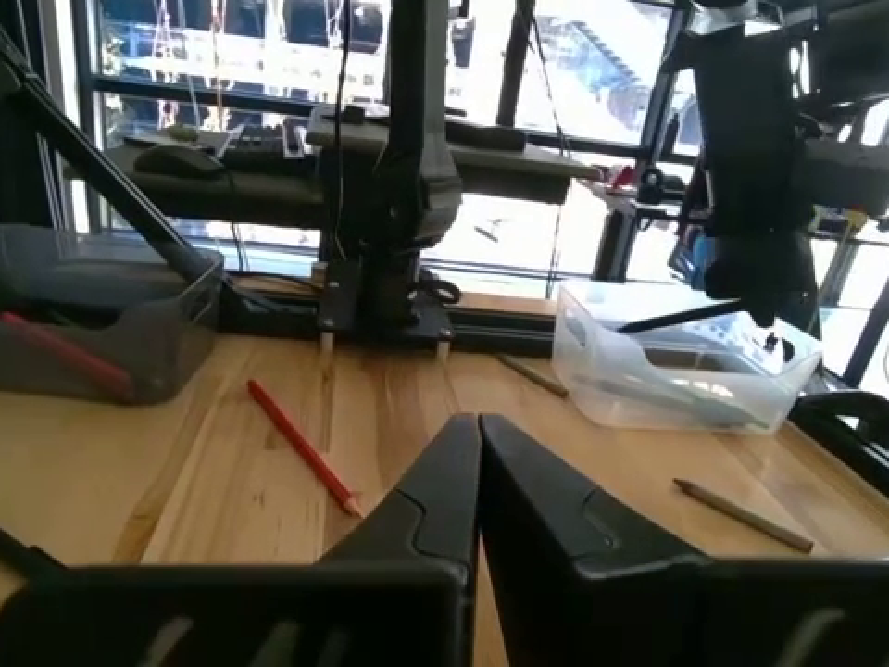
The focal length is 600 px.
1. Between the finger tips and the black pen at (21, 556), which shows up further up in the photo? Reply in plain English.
In the photo, the finger tips appear further up.
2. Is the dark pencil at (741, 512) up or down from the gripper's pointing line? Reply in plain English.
To aim directly at the dark pencil at (741, 512), the end effector must shift, in its own frame, down.
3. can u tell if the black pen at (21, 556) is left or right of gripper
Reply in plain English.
Relative to the end effector, the black pen at (21, 556) falls on the left.
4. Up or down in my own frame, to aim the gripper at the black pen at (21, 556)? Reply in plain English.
In the gripper's own frame, the vertical direction toward the black pen at (21, 556) is down.
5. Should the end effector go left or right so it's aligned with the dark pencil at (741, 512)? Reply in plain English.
Relative to the gripper, the dark pencil at (741, 512) is on the right.
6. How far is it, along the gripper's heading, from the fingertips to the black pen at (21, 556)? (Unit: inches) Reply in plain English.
The along-axis distance from the fingertips to the black pen at (21, 556) works out to 5.0 inches.
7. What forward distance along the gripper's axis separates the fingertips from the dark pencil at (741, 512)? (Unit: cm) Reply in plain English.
The fingertips would come level with the dark pencil at (741, 512) after a forward move of 23.1 centimeters.
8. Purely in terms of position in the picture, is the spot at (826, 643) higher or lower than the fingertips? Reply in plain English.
The spot at (826, 643) is lower in the picture.
